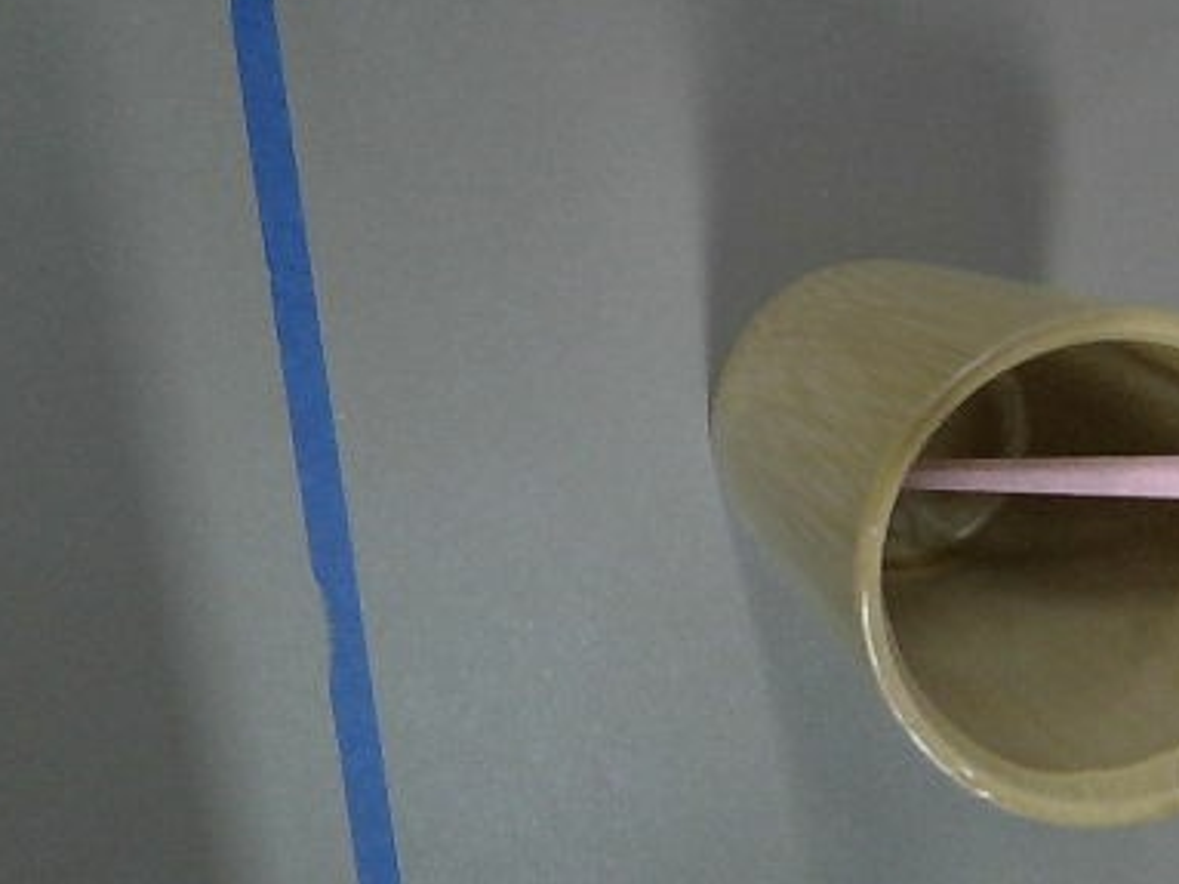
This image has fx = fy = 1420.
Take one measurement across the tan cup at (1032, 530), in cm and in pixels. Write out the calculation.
Real size ~ 7.8 cm
Edge pixels: (982, 795), (1077, 299)
Apparent size = sqrt((1077 - 982)**2 + (795 - 299)**2) = 505 px
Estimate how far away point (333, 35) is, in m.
0.327
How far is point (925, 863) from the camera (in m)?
0.361
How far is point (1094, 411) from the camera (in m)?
0.291
